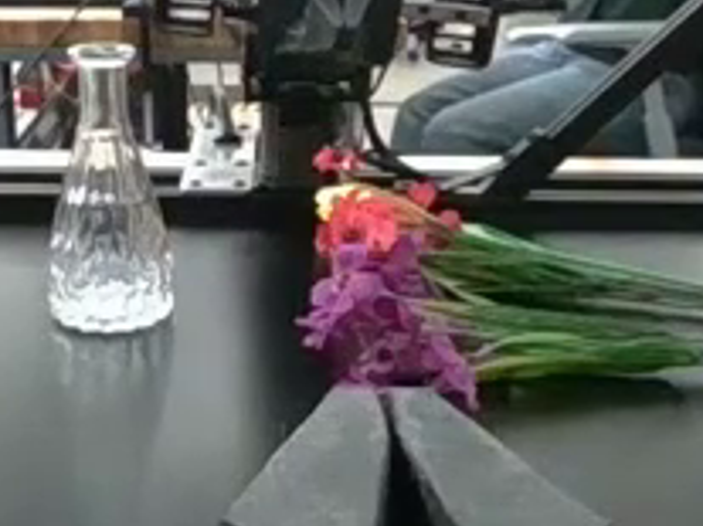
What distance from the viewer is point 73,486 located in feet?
1.45

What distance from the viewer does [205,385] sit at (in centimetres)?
53.0

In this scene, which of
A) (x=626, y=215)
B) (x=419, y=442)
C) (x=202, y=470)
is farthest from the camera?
(x=626, y=215)

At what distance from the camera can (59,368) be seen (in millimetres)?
541

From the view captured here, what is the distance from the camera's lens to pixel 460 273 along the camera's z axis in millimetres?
648

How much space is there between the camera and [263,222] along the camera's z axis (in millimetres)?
757

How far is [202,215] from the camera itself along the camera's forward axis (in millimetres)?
764

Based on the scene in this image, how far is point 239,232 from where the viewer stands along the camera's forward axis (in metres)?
0.74

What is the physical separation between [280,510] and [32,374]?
486 millimetres

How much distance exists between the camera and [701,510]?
17.47 inches

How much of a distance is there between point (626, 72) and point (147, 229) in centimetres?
36.0

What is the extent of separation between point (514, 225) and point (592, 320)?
16.3cm

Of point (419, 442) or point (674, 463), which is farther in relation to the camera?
point (674, 463)

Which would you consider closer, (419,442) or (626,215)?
(419,442)

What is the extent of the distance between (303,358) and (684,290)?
230mm

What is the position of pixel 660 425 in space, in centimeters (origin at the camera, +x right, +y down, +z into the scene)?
(14.0, 7.4, 51.0)

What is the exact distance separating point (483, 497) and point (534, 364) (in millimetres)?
479

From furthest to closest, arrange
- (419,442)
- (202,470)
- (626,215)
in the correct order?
1. (626,215)
2. (202,470)
3. (419,442)

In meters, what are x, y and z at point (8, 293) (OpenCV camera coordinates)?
(-0.199, 0.018, 0.628)

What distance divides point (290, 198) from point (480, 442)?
67.1cm

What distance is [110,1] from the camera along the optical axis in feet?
6.04

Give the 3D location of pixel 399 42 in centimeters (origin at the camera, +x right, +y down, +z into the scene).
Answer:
(2.5, -11.9, 59.7)
